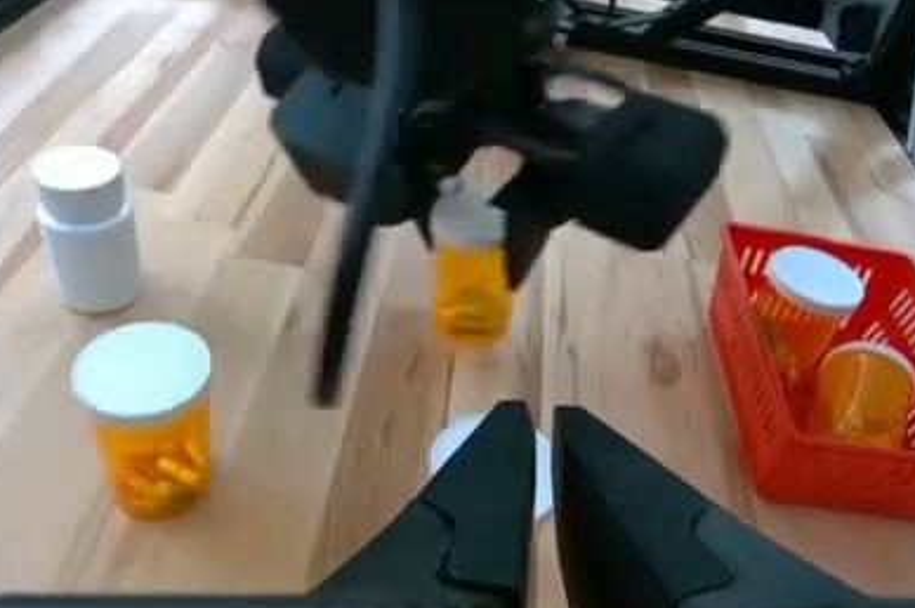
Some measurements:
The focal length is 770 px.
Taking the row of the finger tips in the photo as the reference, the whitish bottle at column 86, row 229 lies above it.
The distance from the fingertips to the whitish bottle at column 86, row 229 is 29.6 centimetres.
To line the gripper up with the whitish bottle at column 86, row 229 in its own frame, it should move 18.4 centimetres to the left and 2.5 centimetres down.
